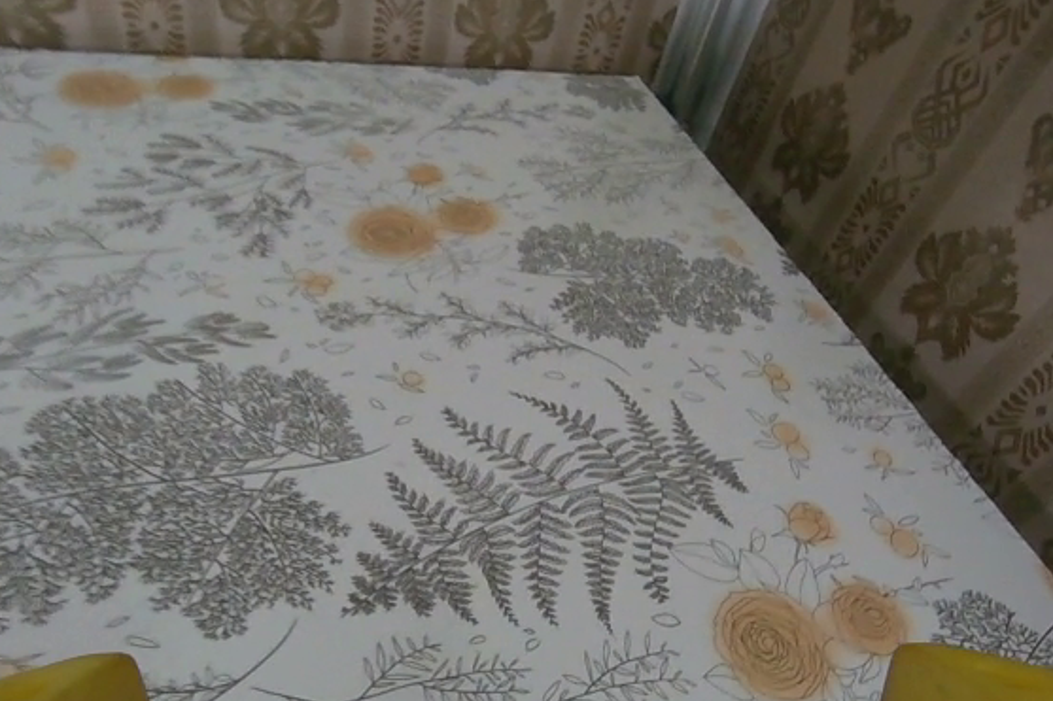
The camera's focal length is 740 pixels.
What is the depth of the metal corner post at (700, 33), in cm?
52.5
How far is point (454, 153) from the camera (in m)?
0.408
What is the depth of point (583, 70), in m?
0.524
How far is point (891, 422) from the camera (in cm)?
32.9
